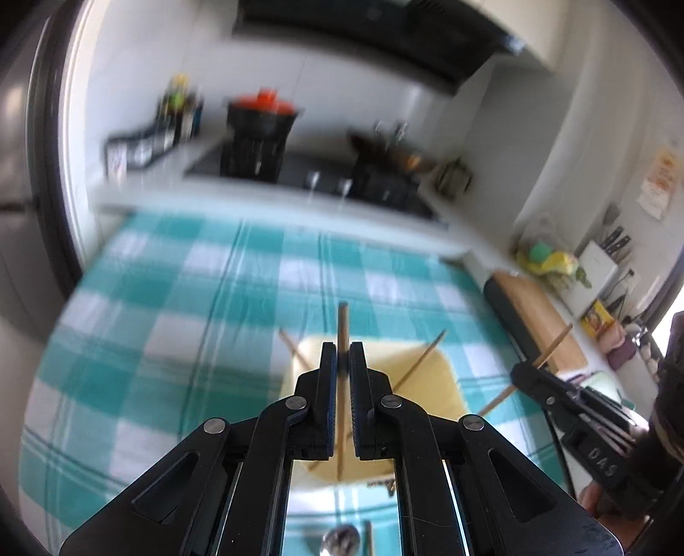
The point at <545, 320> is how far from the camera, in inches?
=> Its depth is about 19.4 inches.
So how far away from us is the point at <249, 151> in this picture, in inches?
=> The camera is 25.8 inches from the point at <249, 151>.
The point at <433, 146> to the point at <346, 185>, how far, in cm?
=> Estimated: 63.6 centimeters.
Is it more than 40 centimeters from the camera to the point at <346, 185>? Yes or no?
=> Yes
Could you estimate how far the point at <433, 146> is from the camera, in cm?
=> About 101.1 centimeters.
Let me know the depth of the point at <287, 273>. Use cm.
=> Close to 46.8 centimeters.
